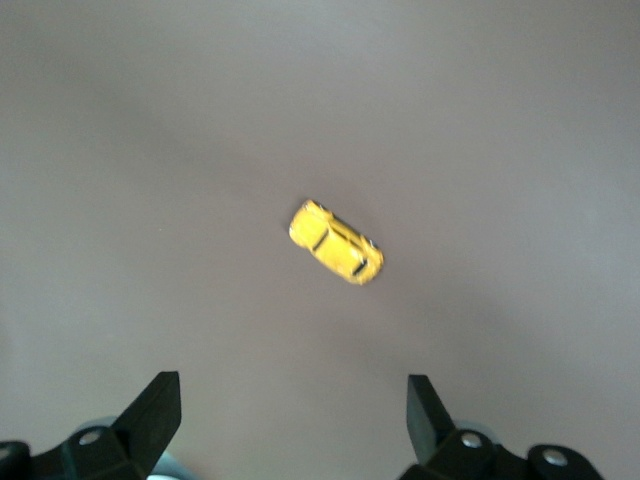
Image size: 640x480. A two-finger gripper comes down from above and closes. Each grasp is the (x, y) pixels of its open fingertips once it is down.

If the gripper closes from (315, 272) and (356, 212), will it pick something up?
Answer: Yes

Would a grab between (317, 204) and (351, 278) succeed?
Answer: No

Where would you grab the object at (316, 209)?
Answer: [[321, 267], [353, 220]]

